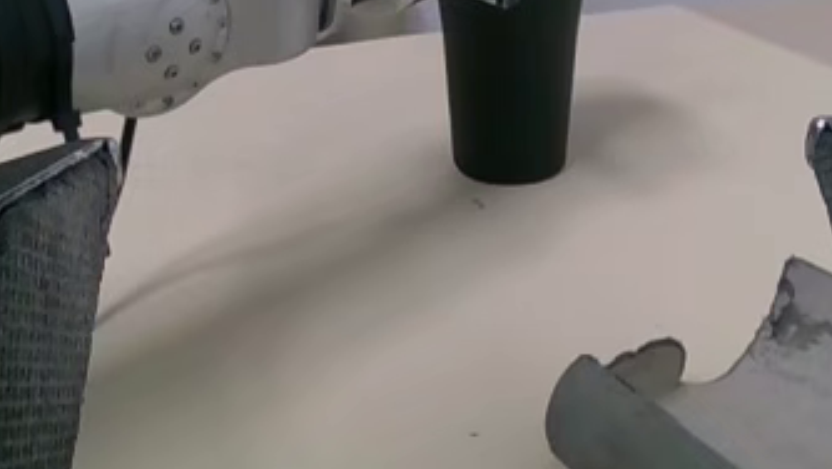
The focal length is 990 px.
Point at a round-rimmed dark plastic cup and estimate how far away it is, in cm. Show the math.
Location: (511, 58)
Opposite edges: (447, 51), (574, 66)
Apparent size = √((574 - 447)² + (66 - 51)²) = 128 px
Real size ≈ 6.2 cm
Depth = focal length × real size / apparent size = 990 × 6.2 / 128 = 48.0 cm
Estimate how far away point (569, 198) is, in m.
0.473
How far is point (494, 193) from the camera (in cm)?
48.4
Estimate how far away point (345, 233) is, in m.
0.450
